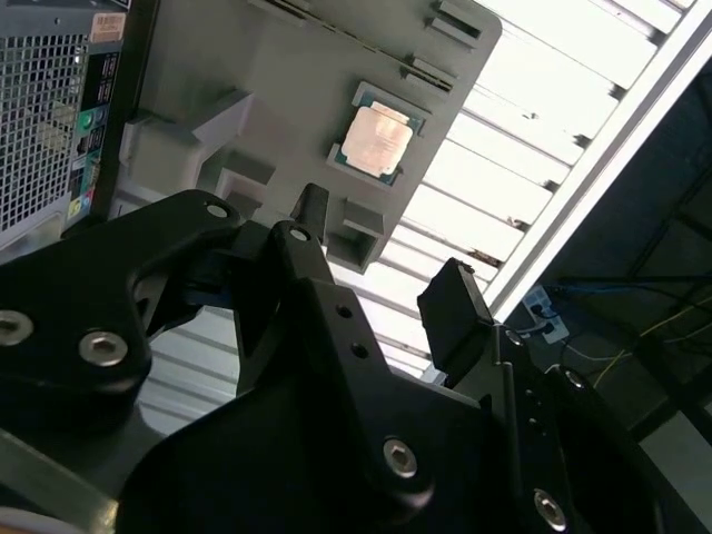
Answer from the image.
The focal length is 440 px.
Q: Estimate depth: the point at x=438, y=424.
[A] 8cm [B] 5cm
A: A
Q: Estimate depth: the point at x=149, y=327.
[A] 9cm [B] 16cm [C] 27cm [D] 46cm
A: A
Q: Estimate depth: the point at x=194, y=361.
[A] 45cm [B] 98cm
A: A
Q: Estimate depth: the point at x=266, y=473.
[A] 6cm [B] 4cm [C] 18cm [D] 10cm
A: A
Q: Estimate depth: the point at x=90, y=194.
[A] 57cm [B] 34cm
A: B
Q: Estimate depth: the point at x=308, y=79.
[A] 31cm [B] 52cm
A: A
Q: Guess how far the point at x=663, y=162 is from the lens.
[A] 79cm [B] 114cm
A: B
Q: How far apart, point to point, are the point at x=266, y=473 and the point at x=438, y=424?
[A] 8cm [B] 13cm [C] 5cm [D] 3cm
A: D
